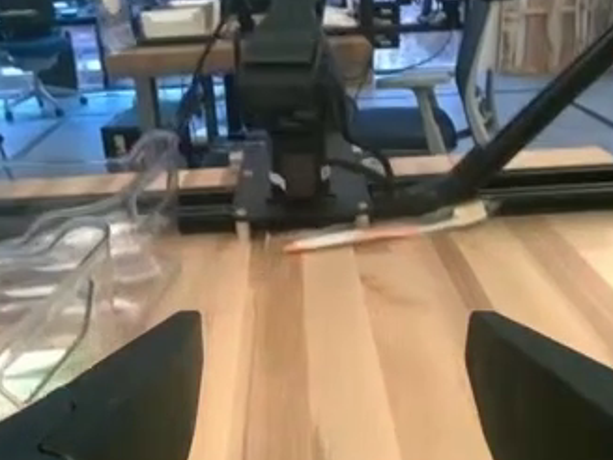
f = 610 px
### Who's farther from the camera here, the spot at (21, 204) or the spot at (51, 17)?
spot at (51, 17)

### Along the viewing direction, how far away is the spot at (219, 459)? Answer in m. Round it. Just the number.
0.30

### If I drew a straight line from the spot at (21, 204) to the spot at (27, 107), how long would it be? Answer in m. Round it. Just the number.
3.63

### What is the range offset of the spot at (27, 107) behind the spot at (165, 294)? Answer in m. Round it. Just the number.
3.36

